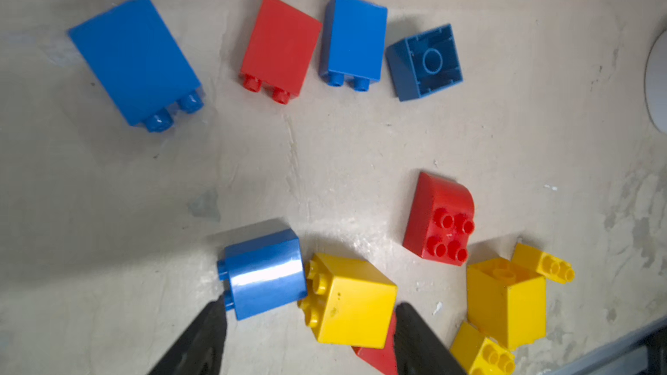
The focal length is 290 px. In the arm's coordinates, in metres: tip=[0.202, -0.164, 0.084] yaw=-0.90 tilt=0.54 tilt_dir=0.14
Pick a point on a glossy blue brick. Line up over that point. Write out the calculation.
Glossy blue brick: pixel (263, 274)
Going straight down, the gripper lands at: (276, 260)
Error right in the picture ≈ -0.007 m
Error up in the picture ≈ -0.006 m
Picture right, in the arm's axes = (cos(yaw), sin(yaw)) = (cos(-0.90), sin(-0.90)) = (0.622, -0.783)
Picture up, in the arm's axes = (-sin(yaw), cos(yaw)) = (0.783, 0.622)
Move = error right × picture right + error up × picture up = -0.007 × (0.622, -0.783) + (-0.006) × (0.783, 0.622) = (-0.009, 0.002) m
Target = tip + move = (0.202, -0.164) + (-0.009, 0.002) = (0.193, -0.162) m
Distance to move = √((-0.009)² + 0.002²) = 0.009 m
Lined up before the move (within 0.02 m)? 0.009 < 0.02, so yes
